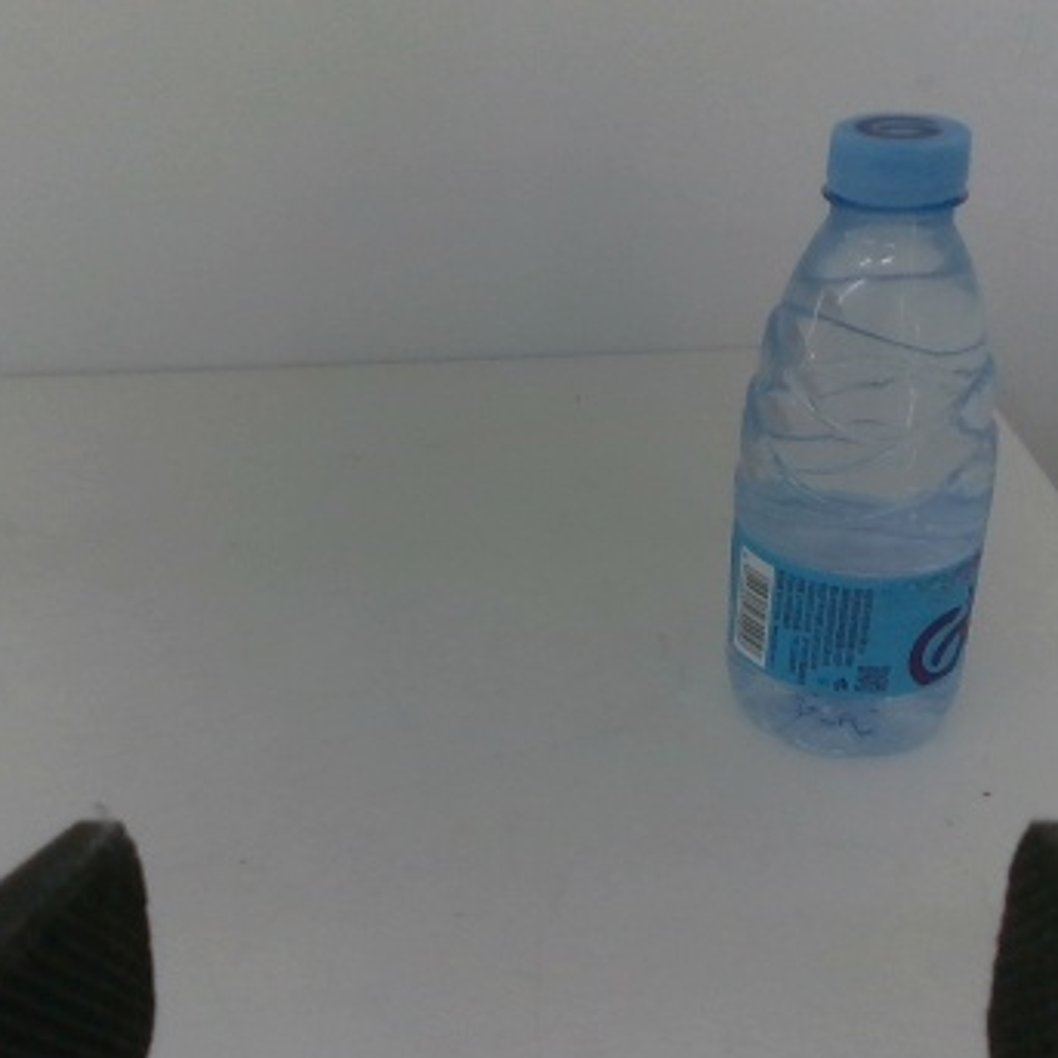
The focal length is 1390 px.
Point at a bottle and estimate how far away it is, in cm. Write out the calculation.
Location: (865, 427)
Endpoints: (828, 749), (912, 116)
Apparent size = √((912 − 828)² + (749 − 116)²) = 639 px
Real size ≈ 16.9 cm
Distance from the camera = focal length × real size ÷ apparent size = 1390 × 16.9 ÷ 639 = 36.8 cm
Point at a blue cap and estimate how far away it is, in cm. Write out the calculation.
Location: (902, 152)
Endpoints: (828, 161), (967, 161)
Apparent size = 967 − 828 = 139 px
Real size ≈ 3.0 cm
Distance from the camera = focal length × real size ÷ apparent size = 1390 × 3.0 ÷ 139 = 30.0 cm
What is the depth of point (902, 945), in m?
0.334
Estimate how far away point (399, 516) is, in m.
0.522
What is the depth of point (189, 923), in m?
0.346
